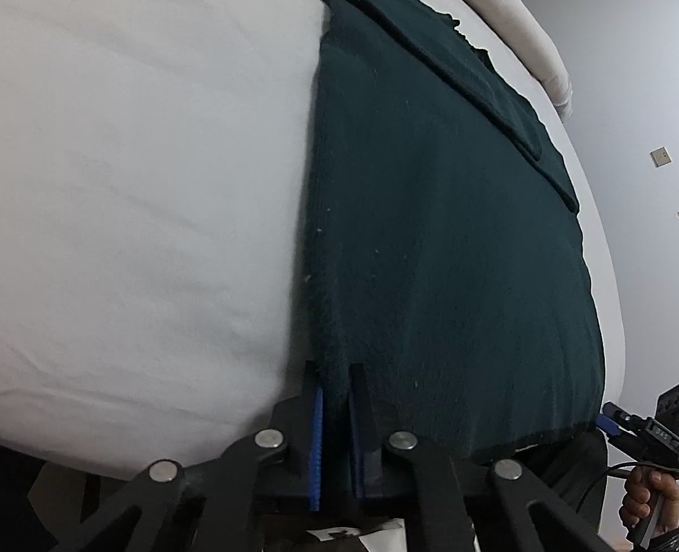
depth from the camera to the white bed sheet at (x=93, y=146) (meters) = 0.082
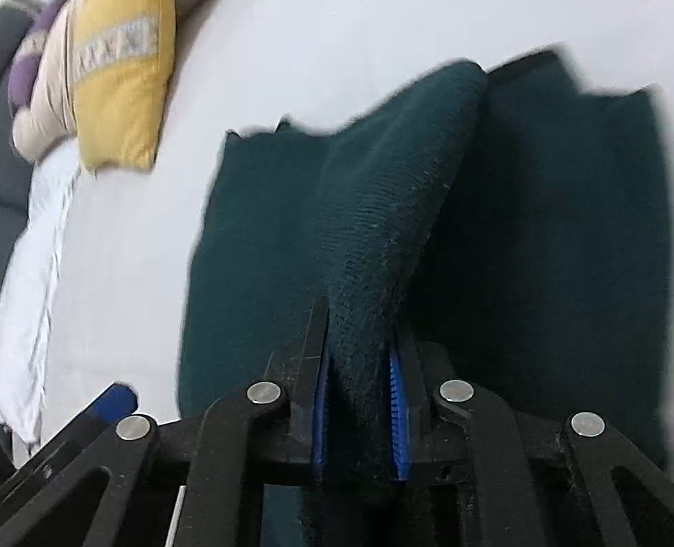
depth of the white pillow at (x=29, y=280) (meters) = 0.957
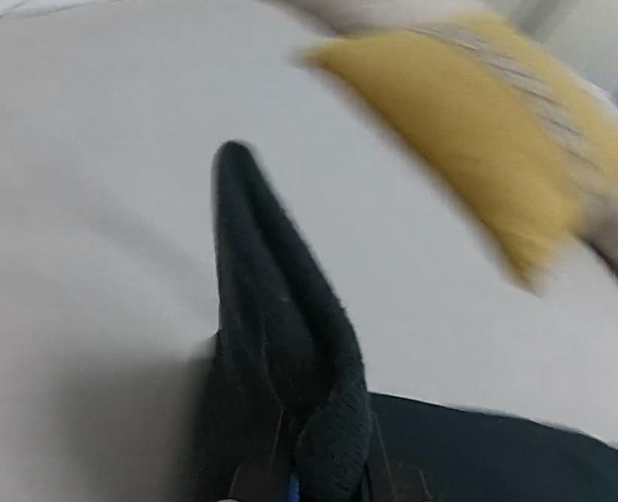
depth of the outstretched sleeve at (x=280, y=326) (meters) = 0.118
